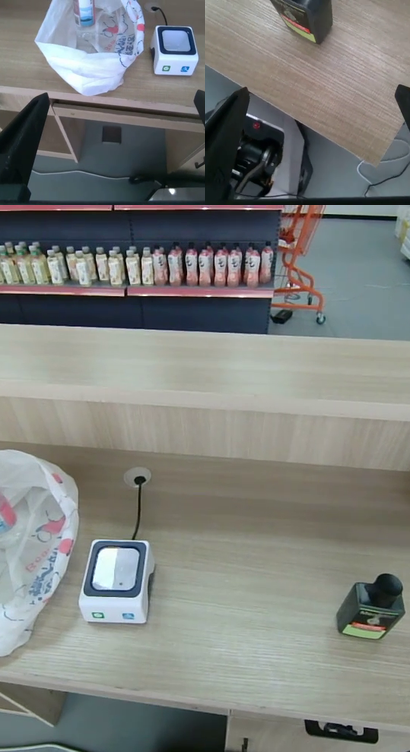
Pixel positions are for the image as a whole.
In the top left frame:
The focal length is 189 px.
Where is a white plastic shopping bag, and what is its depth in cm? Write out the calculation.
Position in the image: (93, 62)
Endpoints: (38, 48), (143, 48)
Size in the image = 143 − 38 = 105 px
Real size ≈ 23.3 cm
Depth = focal length × real size / size in the image = 189 × 23.3 / 105 = 41.9 cm
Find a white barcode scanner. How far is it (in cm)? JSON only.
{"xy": [175, 50], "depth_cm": 43.6}
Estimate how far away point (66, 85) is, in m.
0.450
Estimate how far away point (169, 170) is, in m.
0.996
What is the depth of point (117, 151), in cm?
110.1
